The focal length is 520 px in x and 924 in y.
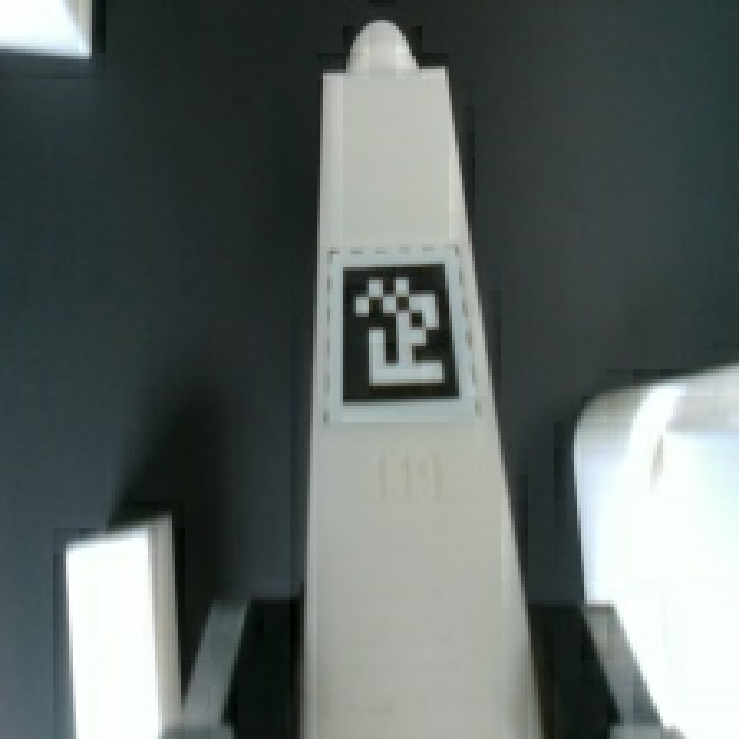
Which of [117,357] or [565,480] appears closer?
[117,357]

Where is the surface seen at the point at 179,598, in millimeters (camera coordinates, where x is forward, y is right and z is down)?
(166, -62, 42)

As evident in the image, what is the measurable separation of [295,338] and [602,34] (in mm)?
137

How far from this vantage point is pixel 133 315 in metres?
0.17

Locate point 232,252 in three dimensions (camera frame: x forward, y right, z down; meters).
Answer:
(0.175, -0.048, -0.021)

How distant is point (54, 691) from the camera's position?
0.520 feet

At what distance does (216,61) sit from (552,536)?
0.15 m

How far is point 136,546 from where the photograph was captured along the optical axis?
0.445 feet

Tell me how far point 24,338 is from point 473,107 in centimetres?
15.6

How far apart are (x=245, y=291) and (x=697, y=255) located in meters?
0.17

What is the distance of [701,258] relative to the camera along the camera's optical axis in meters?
0.21

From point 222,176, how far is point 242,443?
0.167ft

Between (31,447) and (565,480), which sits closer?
(31,447)

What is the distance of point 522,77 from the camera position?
0.646ft

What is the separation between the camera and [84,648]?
0.433ft

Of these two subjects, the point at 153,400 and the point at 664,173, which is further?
the point at 664,173

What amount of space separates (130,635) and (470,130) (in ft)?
0.47

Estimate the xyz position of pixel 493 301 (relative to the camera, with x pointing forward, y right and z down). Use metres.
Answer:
(0.191, 0.043, -0.013)

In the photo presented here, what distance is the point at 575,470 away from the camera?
0.19 m

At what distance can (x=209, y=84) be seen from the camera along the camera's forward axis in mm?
176

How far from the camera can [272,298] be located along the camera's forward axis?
0.579 feet
